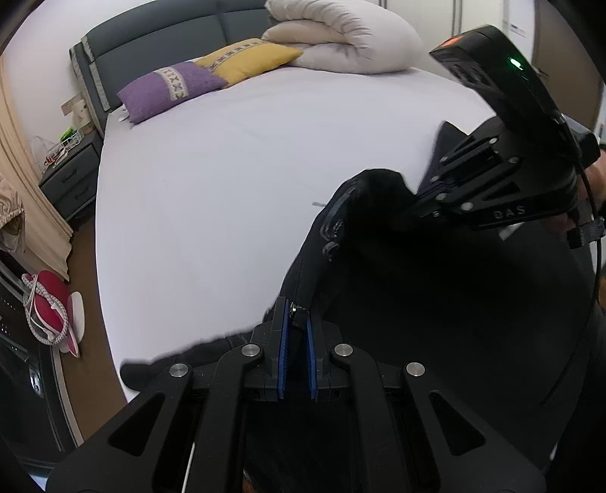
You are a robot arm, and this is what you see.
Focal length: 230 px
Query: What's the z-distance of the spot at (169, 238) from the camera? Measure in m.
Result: 0.300 m.
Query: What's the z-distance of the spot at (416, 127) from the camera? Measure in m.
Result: 0.487 m.
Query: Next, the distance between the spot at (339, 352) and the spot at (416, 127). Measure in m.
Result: 0.610 m.
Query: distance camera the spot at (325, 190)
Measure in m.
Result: 0.338 m.
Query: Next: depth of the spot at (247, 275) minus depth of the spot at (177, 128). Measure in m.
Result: -0.291 m.
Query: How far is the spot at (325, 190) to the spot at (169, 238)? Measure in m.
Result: 0.236 m.
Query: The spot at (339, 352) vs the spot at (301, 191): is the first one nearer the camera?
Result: Yes.
